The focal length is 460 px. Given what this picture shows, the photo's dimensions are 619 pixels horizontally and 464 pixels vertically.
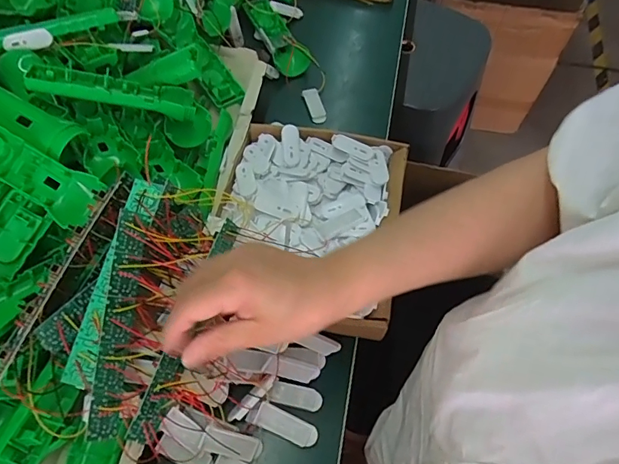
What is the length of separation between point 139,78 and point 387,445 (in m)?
0.460

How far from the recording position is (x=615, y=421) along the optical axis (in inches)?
7.40

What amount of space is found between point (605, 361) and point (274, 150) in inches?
14.65

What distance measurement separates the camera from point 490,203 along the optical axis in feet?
1.042

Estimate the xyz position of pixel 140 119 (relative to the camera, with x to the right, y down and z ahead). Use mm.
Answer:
(-185, -122, 499)

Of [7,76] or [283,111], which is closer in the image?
[7,76]

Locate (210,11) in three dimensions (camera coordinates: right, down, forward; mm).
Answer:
(-121, -271, 560)

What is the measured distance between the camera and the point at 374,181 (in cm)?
48.8

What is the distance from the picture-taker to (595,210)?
27.6 centimetres

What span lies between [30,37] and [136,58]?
107mm

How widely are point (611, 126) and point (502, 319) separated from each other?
13.2cm

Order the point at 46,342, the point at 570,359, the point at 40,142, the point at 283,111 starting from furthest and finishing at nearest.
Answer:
the point at 283,111 → the point at 40,142 → the point at 46,342 → the point at 570,359

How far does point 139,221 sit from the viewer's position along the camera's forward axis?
14.36 inches

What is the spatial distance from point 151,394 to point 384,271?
0.660 ft

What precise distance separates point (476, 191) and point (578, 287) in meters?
0.113

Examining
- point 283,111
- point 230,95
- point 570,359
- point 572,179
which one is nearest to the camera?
point 570,359

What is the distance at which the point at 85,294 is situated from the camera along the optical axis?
0.362 m

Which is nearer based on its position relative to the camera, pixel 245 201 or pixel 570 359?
pixel 570 359

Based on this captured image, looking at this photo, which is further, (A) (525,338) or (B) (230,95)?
(B) (230,95)

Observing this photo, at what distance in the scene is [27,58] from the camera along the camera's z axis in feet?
1.486

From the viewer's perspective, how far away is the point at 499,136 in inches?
53.64

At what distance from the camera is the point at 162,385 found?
357 mm

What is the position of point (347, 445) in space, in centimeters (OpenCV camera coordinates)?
(6.5, 36.1, 77.3)
